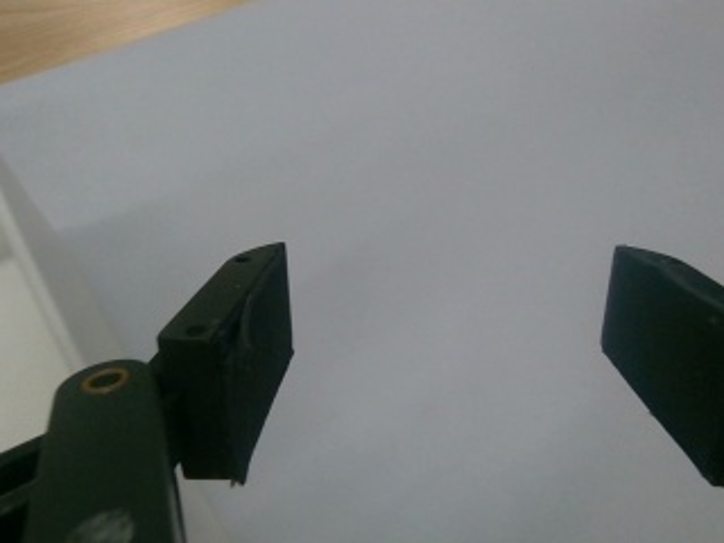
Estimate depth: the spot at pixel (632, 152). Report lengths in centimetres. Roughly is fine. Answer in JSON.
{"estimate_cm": 29}
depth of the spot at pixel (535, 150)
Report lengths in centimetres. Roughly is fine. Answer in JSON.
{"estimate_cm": 28}
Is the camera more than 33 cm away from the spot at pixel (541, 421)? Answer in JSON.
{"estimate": false}
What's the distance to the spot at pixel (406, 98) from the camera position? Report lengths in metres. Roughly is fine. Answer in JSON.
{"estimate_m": 0.29}
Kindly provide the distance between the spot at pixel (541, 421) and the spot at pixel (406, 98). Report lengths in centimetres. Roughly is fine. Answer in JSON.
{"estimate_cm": 20}
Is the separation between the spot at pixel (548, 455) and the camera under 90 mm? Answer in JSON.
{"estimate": false}
